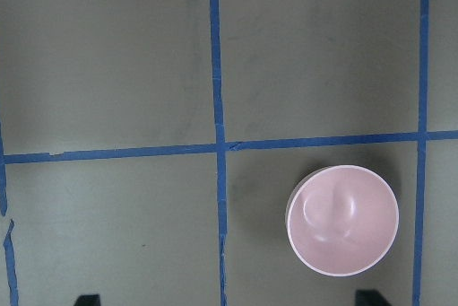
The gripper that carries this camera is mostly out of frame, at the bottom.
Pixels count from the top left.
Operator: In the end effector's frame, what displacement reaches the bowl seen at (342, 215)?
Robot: 6.1 inches to the right, 1.9 inches down and 12.4 inches forward
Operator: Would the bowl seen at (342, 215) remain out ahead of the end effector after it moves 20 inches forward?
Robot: No
